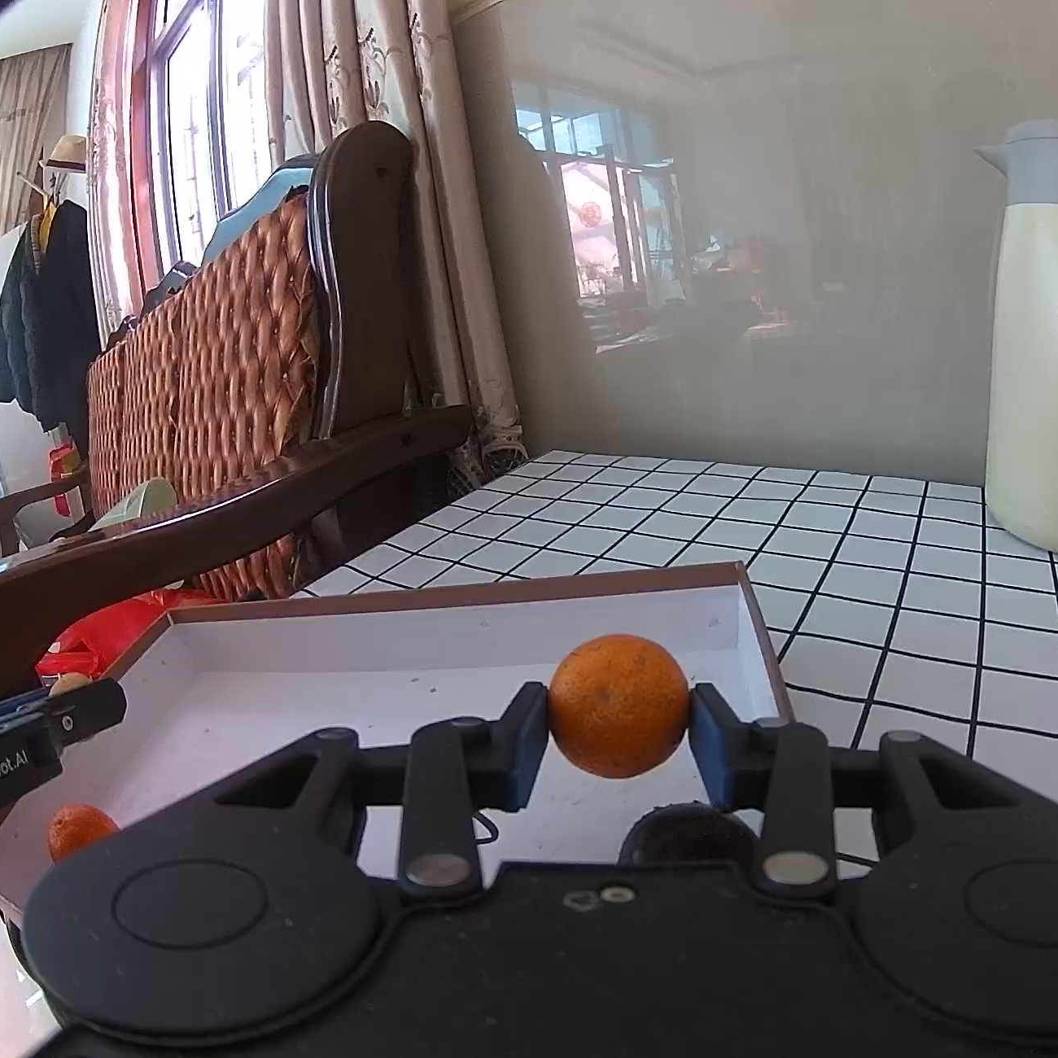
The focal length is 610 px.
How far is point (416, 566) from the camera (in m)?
0.42
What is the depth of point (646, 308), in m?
0.55
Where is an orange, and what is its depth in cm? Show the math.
Position in the image: (618, 696)
Edges: (618, 635), (618, 777)
Size in pixels = 777 − 635 = 142 px
True size ≈ 3.3 cm
Depth = focal length × true size / size in pixels = 610 × 3.3 / 142 = 14.2 cm
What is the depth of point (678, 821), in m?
0.16
